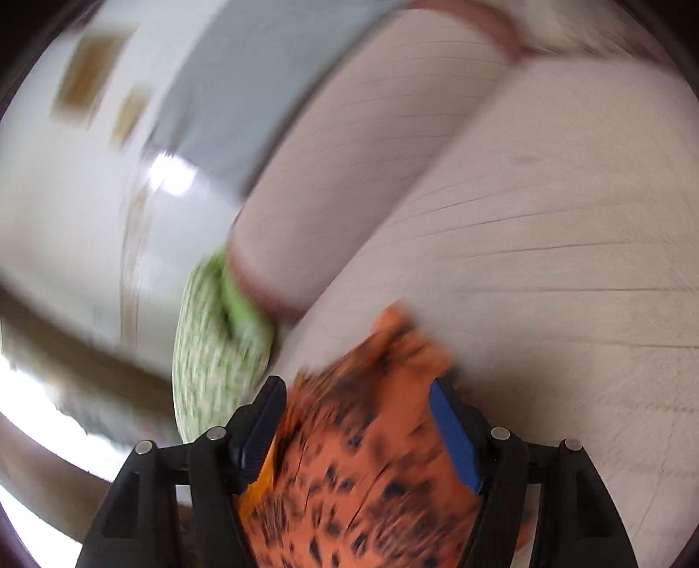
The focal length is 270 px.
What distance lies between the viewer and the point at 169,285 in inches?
33.09

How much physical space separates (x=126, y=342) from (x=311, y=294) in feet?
3.839

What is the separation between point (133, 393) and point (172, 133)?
108.2 centimetres

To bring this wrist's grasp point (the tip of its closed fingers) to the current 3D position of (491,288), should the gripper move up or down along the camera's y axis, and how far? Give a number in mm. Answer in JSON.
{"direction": "up", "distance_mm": 50}

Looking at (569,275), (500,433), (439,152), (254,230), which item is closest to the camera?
(500,433)

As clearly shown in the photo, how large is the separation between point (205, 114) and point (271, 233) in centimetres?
32.8

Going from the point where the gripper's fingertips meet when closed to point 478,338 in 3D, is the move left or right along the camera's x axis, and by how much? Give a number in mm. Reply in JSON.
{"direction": "right", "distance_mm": 84}

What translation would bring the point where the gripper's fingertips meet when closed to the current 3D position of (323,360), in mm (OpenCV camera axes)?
(-37, 32, 208)

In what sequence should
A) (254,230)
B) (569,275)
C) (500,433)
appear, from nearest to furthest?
1. (500,433)
2. (569,275)
3. (254,230)

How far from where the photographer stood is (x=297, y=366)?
40.1 centimetres

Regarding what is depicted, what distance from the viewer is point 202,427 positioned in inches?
18.67

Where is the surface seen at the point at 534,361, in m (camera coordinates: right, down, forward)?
(0.103, 0.031, 0.124)

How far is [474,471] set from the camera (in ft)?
0.199

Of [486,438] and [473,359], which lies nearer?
[486,438]

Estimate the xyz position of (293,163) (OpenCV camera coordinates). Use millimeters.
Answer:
(-91, -221, 365)

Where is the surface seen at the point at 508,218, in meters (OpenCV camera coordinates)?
(0.122, -0.069, 0.176)

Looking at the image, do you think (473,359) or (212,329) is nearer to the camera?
(473,359)

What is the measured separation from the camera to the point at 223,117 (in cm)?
39.2

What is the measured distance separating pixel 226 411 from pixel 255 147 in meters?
0.527

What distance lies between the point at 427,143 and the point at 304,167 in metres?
0.183

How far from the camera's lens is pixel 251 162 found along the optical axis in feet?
1.496

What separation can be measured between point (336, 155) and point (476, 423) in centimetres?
37.0

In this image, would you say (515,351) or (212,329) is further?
(212,329)

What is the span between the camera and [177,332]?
50.8 cm

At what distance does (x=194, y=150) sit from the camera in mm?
443

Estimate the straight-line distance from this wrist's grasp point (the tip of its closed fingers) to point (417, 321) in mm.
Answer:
111

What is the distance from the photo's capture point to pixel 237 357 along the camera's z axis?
0.425m
